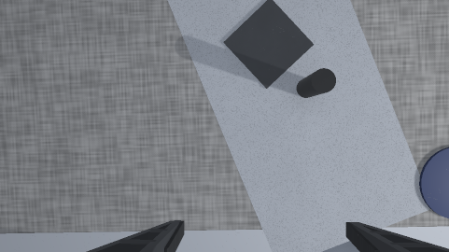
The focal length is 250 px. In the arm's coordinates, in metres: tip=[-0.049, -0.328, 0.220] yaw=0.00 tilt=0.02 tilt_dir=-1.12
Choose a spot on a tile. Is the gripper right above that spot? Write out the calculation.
Tile: pixel (268, 43)
Where the gripper would land: (247, 154)
Offset right in the image: about 0.029 m
Offset up in the image: about 0.149 m
Image right, in the arm's axes = (cos(yaw), sin(yaw)) = (cos(0.00), sin(0.00)) = (1.000, 0.000)
Image up, in the arm's axes = (-sin(yaw), cos(yaw)) = (0.000, 1.000)
Move = offset right * image right + offset up * image up = 0.029 * (1.000, 0.000) + 0.149 * (0.000, 1.000) = (0.029, 0.149) m
Goal = tip + move = (-0.049, -0.328) + (0.029, 0.149) = (-0.020, -0.179) m
Distance to move = sqrt(0.029^2 + 0.149^2) = 0.152 m
Lined up (within 0.02 m)? 0.152 >= 0.02, so no
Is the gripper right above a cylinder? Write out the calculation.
Cylinder: pixel (317, 83)
Where the gripper would land: (247, 154)
Offset right in the image: about 0.073 m
Offset up in the image: about 0.086 m
Image right, in the arm's axes = (cos(yaw), sin(yaw)) = (cos(0.00), sin(0.00)) = (1.000, 0.000)
Image up, in the arm's axes = (-sin(yaw), cos(yaw)) = (0.000, 1.000)
Move = offset right * image right + offset up * image up = 0.073 * (1.000, 0.000) + 0.086 * (0.000, 1.000) = (0.073, 0.086) m
Goal = tip + move = (-0.049, -0.328) + (0.073, 0.086) = (0.024, -0.242) m
Distance to move = sqrt(0.073^2 + 0.086^2) = 0.113 m
Lined up (within 0.02 m)? 0.113 >= 0.02, so no
